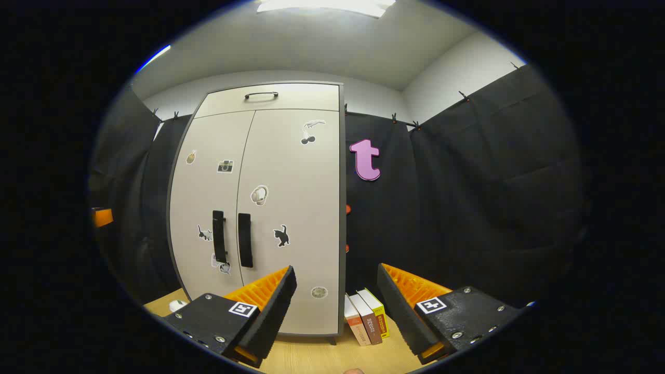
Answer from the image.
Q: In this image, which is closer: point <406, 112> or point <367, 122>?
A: point <367, 122>
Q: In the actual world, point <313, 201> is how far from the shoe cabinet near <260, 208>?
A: approx. 13.2 cm
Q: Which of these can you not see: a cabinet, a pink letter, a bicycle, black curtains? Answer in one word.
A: Bicycle
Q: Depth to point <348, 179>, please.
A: approx. 87.4 cm
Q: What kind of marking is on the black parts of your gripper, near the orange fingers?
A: Each side has a small square black-and-white marker on it.
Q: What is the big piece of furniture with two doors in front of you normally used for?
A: Storing things inside
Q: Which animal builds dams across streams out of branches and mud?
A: A beaver
